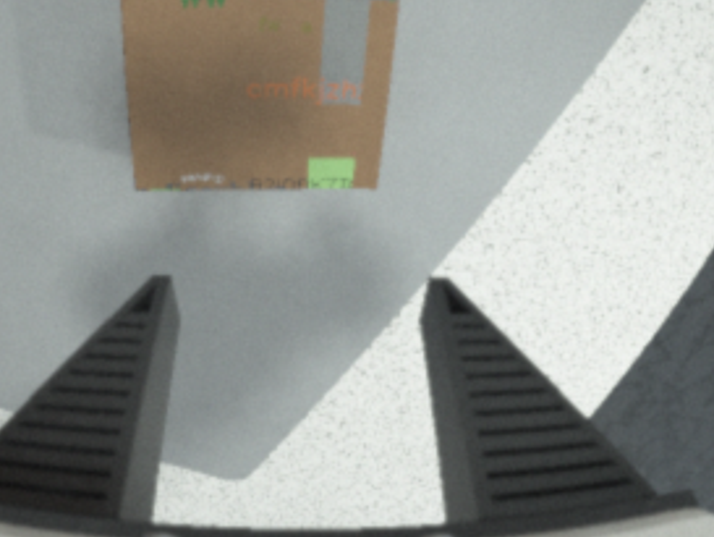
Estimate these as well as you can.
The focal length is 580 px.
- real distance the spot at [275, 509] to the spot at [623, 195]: 32cm
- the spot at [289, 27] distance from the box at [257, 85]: 2cm
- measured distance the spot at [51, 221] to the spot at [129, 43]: 10cm
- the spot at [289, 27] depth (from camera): 18cm
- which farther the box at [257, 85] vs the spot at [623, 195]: the spot at [623, 195]
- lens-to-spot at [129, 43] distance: 17cm
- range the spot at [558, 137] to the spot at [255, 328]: 17cm
